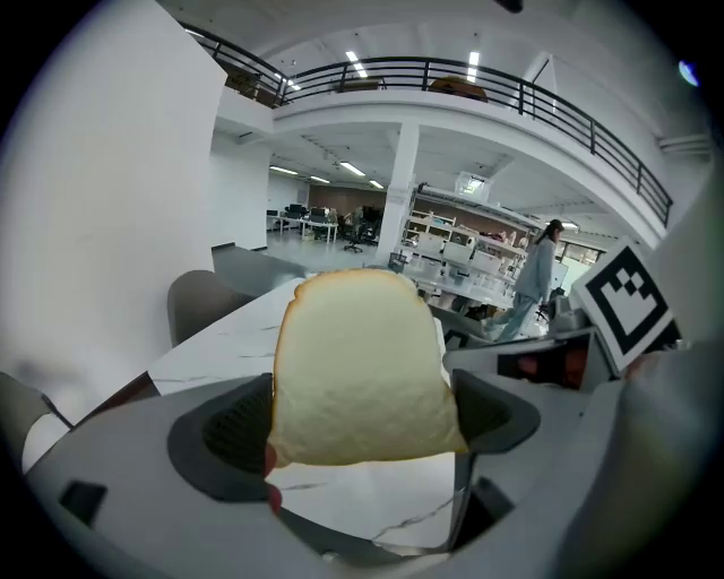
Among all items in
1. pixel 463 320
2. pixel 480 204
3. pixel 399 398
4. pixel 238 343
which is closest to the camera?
pixel 399 398

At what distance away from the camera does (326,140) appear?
3.022m

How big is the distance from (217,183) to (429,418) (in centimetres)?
481.2

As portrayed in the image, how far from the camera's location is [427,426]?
7.8cm

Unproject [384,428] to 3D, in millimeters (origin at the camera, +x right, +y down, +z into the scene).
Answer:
(12, 75, 79)

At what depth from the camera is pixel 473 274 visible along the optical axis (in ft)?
6.770

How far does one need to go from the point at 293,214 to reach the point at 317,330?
6.208 m

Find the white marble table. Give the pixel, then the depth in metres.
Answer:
(243, 339), 0.414 metres

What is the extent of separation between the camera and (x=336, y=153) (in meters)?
3.684

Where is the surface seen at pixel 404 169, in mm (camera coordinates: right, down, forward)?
(518, -1492, 1795)

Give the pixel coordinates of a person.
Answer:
[533, 277]

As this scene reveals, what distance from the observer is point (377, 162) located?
3.842m

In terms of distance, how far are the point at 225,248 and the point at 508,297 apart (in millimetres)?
5961

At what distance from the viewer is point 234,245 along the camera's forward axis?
370.0 centimetres

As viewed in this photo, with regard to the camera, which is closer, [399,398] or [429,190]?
[399,398]

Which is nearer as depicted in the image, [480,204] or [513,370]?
[513,370]

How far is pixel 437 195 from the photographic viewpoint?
2005mm

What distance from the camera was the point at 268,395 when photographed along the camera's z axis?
0.281 ft

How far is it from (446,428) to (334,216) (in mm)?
6105
